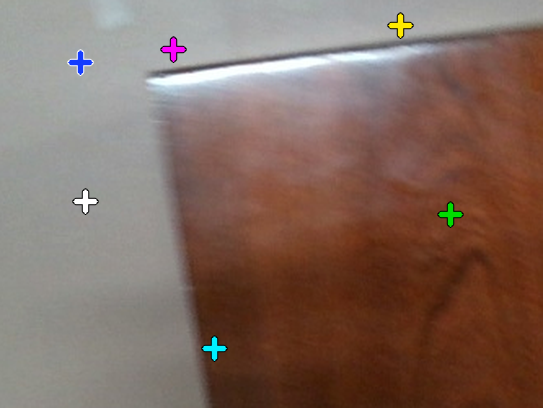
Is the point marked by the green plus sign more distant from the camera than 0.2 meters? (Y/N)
Y
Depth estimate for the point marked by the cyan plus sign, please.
roughly 0.345 meters
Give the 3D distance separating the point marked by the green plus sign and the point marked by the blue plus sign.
roughly 0.342 meters
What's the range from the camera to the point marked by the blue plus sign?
roughly 0.536 meters
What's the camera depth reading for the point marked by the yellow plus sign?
roughly 0.532 meters
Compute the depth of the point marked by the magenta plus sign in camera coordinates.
roughly 0.535 meters
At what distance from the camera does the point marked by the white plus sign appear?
roughly 0.547 meters
